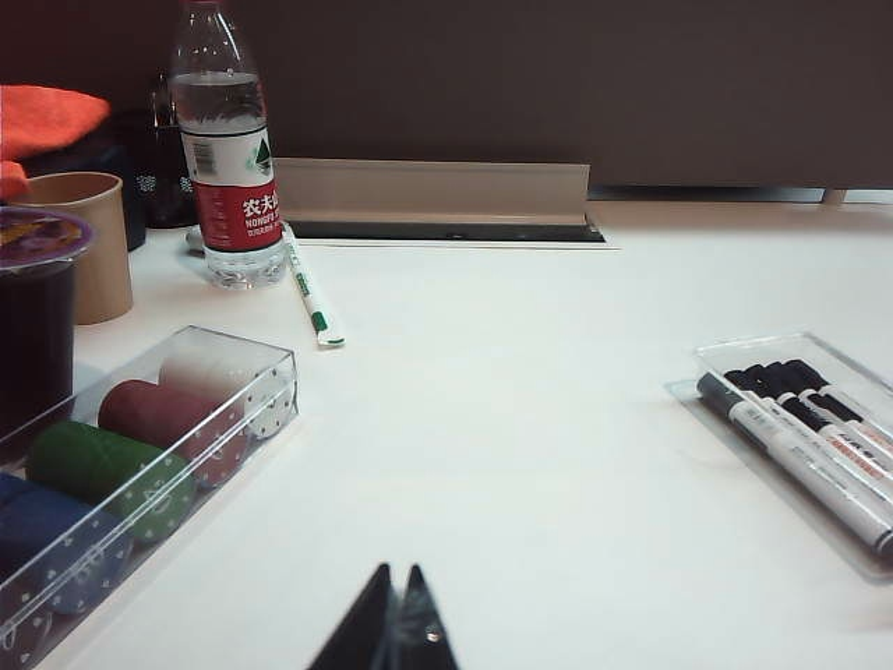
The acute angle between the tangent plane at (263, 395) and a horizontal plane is 86 deg.
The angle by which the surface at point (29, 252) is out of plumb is 86 deg.
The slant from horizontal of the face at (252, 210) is 88 deg.
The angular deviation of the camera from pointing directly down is 61 deg.
